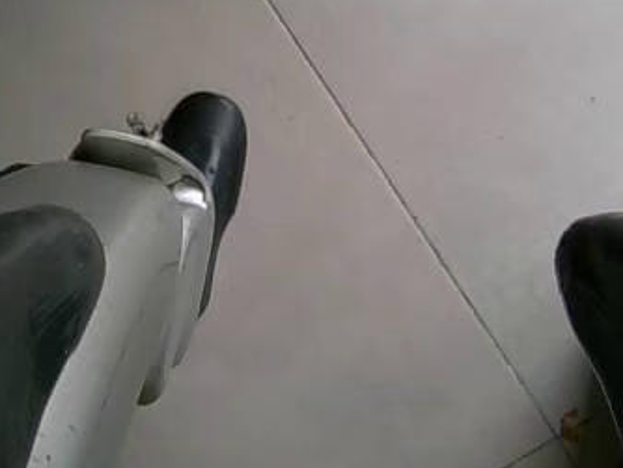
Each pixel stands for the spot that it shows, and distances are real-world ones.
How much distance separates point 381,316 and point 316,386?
0.085 metres

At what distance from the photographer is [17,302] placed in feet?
0.258

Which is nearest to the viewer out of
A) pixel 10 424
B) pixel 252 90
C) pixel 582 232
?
pixel 10 424

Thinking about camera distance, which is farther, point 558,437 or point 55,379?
point 558,437

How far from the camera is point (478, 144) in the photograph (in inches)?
25.00

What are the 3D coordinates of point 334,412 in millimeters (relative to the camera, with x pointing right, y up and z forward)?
(20, -155, 679)

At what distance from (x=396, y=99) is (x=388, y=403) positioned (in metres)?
0.264

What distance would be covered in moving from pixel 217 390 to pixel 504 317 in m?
0.256

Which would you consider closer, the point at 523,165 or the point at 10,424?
the point at 10,424

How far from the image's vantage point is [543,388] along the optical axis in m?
0.682

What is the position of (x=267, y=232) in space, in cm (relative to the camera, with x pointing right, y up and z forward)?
(-3.8, 0.2, 64.5)

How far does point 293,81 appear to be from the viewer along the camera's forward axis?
2.038 ft

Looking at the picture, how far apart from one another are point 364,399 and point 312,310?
93mm

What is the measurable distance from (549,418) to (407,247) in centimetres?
19.8

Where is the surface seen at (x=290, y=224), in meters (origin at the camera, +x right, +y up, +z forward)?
(-0.019, 0.008, 0.645)

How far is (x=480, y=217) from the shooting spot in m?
0.648

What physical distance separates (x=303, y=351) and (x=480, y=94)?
0.871 feet

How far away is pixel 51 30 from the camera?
0.608m

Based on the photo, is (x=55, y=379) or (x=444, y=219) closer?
(x=55, y=379)

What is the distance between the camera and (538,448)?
69.4 cm

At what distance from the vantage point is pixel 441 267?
656mm

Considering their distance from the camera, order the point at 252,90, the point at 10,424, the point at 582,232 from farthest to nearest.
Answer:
1. the point at 252,90
2. the point at 582,232
3. the point at 10,424

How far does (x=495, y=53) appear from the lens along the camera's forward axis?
2.034 ft
